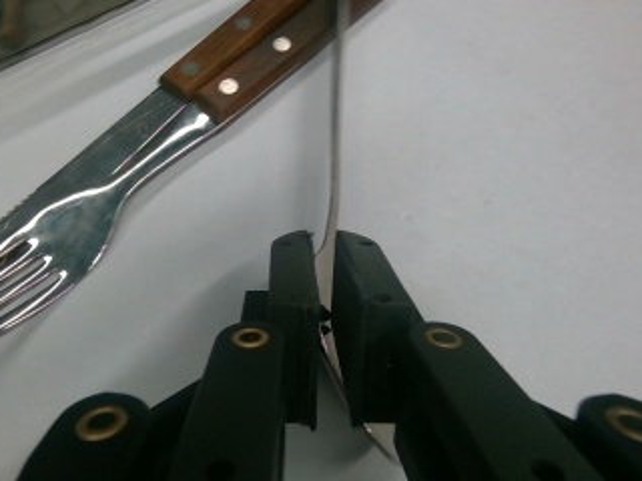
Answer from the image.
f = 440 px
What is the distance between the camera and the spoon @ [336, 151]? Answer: ~14.6 centimeters.
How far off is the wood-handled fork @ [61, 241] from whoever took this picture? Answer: ~12.1 centimeters.
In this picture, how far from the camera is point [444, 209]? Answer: ~14.1 centimeters.
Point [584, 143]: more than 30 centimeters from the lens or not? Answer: No.
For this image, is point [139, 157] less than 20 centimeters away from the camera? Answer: Yes.
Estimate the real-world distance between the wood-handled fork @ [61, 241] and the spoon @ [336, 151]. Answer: ~9.0 centimeters.
